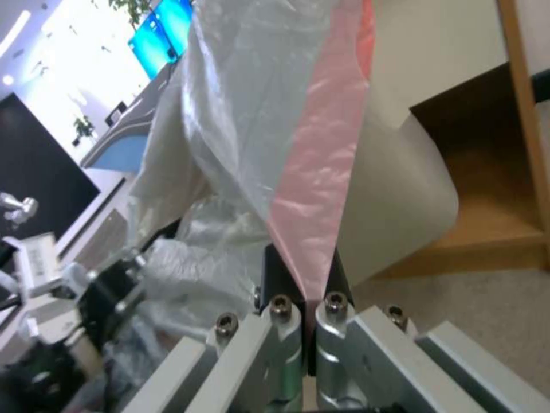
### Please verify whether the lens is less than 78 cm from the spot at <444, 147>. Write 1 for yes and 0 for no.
1

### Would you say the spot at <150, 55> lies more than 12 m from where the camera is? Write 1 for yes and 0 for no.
0

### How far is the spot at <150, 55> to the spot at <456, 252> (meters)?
6.279 m

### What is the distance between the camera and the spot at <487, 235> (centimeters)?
44.7 cm

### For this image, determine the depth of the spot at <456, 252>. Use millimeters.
507 mm

